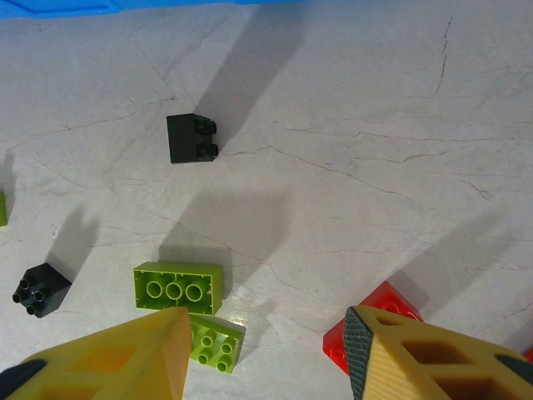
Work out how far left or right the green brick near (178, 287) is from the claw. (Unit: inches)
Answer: About 2.6 in to the left.
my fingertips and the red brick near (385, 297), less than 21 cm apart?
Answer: yes
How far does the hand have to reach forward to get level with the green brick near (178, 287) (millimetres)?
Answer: Around 127 mm to go.
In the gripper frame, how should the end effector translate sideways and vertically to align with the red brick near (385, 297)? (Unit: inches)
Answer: Move the gripper 3.1 in to the right and 3.0 in down.
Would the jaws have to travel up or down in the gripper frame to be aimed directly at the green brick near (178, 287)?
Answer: Move the gripper down.
